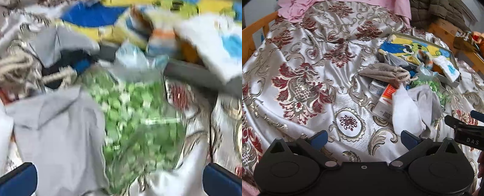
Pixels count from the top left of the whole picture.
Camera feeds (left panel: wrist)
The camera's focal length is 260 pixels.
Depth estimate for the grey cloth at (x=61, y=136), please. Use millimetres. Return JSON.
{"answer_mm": 237}
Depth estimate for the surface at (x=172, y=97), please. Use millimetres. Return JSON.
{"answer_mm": 342}
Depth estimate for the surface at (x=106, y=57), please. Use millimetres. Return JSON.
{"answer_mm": 385}
